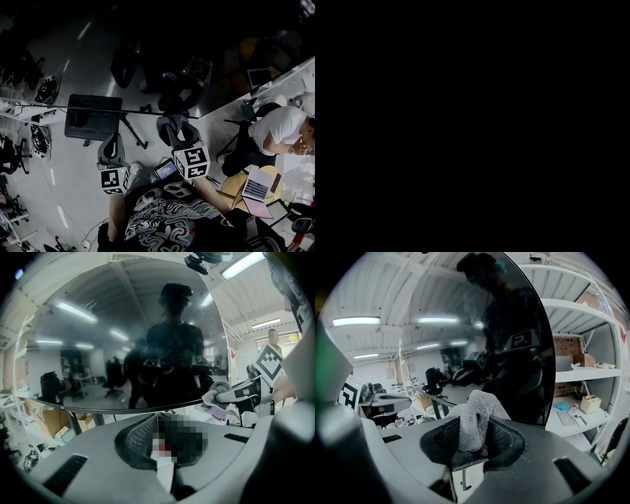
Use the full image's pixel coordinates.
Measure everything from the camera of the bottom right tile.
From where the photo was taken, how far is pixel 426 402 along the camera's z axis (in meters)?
1.04

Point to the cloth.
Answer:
[477,414]
